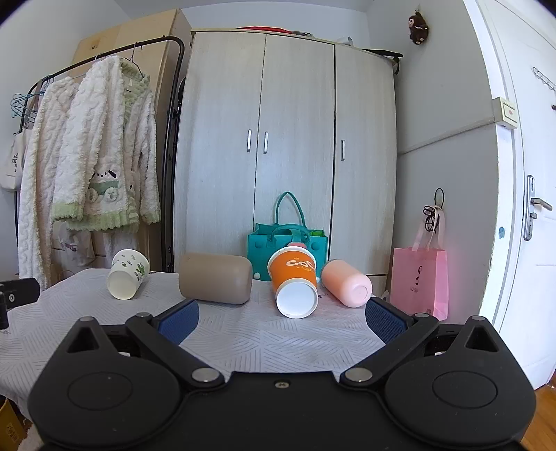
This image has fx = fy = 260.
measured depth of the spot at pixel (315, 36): 47 inches
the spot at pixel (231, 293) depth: 14 inches
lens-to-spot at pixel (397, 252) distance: 40 inches
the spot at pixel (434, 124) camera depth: 34 inches
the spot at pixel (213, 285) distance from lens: 14 inches
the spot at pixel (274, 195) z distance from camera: 43 inches
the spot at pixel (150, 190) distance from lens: 37 inches
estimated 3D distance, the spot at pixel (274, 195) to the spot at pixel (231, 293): 31 inches
